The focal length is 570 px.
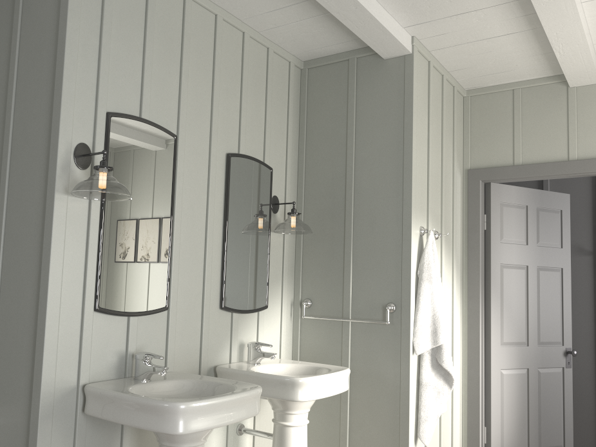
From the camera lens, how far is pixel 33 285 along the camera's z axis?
215cm

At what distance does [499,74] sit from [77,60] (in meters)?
2.79

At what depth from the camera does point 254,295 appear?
3192mm

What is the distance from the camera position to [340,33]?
10.9 ft

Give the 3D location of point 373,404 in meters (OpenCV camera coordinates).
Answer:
(0.42, 1.02, 3.24)

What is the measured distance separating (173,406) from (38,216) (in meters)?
0.92

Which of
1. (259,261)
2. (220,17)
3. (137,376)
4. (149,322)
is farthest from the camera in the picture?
(259,261)

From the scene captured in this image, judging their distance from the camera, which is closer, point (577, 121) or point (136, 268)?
point (136, 268)

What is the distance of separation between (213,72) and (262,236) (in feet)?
3.11

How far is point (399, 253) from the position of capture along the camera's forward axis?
3264 millimetres

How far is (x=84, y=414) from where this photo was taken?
220 cm

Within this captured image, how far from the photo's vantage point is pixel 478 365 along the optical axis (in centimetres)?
394

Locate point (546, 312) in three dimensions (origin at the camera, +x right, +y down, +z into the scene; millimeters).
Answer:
(1796, 645, 4251)

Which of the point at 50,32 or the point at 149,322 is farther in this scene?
the point at 149,322

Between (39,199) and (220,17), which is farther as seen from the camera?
(220,17)

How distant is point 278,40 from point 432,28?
2.89ft

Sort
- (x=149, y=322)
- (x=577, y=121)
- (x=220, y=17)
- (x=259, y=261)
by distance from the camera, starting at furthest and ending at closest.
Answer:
(x=577, y=121), (x=259, y=261), (x=220, y=17), (x=149, y=322)

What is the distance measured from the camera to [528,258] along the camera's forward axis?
4.21 m

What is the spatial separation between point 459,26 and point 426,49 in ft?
1.04

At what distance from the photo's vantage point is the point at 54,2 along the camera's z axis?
229 centimetres

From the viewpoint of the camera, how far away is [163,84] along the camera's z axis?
2.67 meters

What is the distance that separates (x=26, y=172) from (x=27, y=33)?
610 millimetres

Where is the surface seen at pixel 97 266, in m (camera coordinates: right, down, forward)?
(-0.82, 0.18, 2.28)
